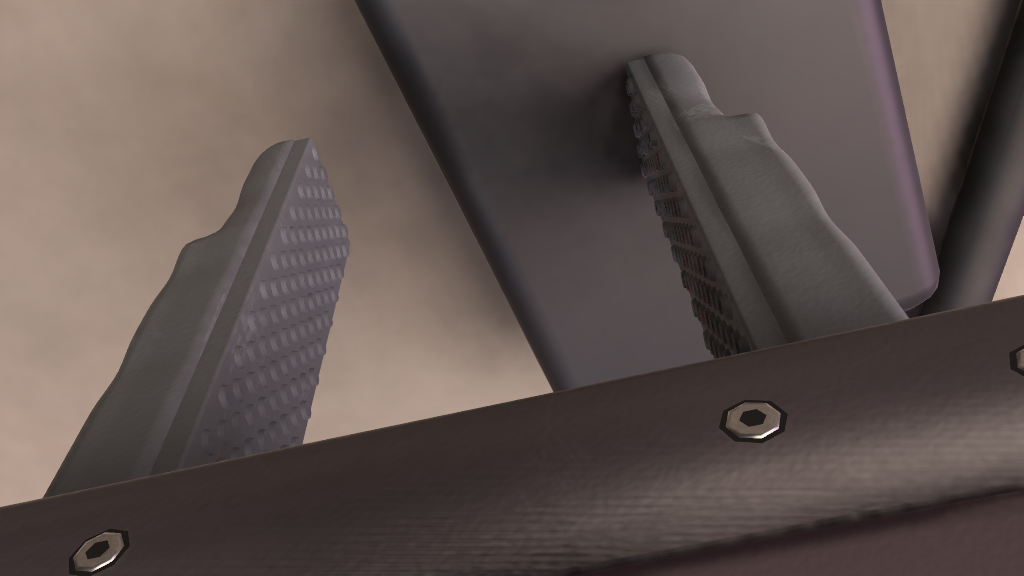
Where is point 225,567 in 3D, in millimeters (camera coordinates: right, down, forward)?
(-21, 20, 69)

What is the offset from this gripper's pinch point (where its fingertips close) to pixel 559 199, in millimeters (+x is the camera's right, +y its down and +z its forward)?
(15, 8, 5)

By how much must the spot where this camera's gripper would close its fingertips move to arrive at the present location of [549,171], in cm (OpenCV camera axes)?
(1.3, 0.3, 0.2)

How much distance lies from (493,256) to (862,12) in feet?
0.275

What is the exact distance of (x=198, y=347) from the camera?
0.119 m

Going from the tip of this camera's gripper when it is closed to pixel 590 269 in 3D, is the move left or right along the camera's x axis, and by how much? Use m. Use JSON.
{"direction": "right", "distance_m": 0.022}

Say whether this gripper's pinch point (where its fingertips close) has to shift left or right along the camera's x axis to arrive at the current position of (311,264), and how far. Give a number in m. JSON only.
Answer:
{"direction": "left", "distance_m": 0.028}

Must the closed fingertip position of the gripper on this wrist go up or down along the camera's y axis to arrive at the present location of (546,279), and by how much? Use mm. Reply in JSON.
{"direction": "down", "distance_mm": 24}

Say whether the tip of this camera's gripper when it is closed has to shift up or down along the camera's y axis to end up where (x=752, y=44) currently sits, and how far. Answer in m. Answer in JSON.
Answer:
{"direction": "up", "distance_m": 0.019}

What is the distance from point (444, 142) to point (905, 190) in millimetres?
93

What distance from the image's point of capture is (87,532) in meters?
0.076

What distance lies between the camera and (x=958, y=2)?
21.8 centimetres

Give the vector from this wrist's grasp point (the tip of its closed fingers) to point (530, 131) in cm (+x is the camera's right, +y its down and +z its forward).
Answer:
(0.9, -0.4, -0.3)

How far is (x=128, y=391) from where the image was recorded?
0.374ft

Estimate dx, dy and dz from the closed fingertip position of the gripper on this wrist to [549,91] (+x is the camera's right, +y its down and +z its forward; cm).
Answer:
(1.3, -1.1, -0.7)

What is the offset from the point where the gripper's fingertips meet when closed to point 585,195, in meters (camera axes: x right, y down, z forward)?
(0.020, 0.007, 0.005)

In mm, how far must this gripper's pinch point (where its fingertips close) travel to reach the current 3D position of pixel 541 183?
13

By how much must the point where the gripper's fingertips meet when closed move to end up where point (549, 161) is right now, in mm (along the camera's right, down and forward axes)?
(13, 1, 1)

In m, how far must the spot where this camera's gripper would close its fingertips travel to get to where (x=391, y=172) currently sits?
0.054

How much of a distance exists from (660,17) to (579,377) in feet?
0.263
